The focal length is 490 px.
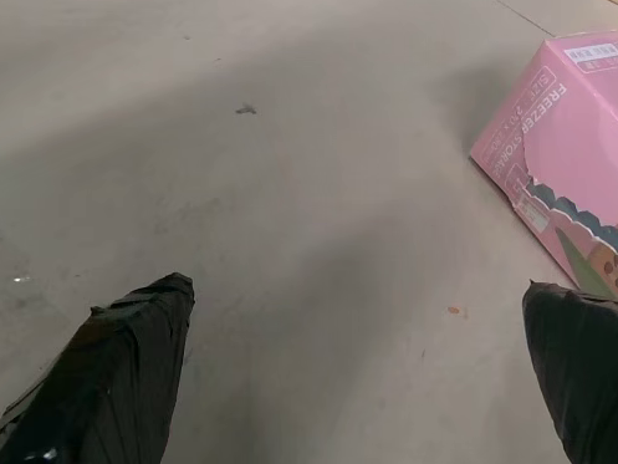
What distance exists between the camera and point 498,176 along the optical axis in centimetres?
20.4

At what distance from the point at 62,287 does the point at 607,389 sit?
135 mm

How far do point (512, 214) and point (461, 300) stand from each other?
0.06 metres

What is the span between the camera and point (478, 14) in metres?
0.31

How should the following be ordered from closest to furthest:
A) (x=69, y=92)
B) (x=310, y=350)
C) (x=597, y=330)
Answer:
1. (x=597, y=330)
2. (x=310, y=350)
3. (x=69, y=92)

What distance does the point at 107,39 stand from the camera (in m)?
0.21

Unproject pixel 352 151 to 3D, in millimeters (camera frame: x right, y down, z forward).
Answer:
(18, -33, 206)

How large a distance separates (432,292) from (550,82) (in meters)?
0.09

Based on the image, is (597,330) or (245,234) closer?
(597,330)

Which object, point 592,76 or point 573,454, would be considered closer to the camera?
point 573,454

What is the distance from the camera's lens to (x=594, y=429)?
0.239 ft

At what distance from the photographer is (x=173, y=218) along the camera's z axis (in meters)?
0.16

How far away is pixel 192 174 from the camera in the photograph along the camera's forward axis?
0.581ft

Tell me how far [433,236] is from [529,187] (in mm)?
44

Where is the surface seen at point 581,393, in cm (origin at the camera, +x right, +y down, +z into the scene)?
(4.4, 2.6, 7.7)

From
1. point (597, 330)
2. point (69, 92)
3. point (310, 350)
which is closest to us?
point (597, 330)

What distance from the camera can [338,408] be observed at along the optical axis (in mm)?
133

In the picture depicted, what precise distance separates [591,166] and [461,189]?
51mm

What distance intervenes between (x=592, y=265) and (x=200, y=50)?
0.608 ft

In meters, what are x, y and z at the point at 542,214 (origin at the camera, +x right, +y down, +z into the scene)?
(0.092, -0.007, 0.191)

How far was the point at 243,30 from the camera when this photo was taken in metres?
0.24

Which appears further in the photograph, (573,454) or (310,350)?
(310,350)

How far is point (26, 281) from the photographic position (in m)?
0.14
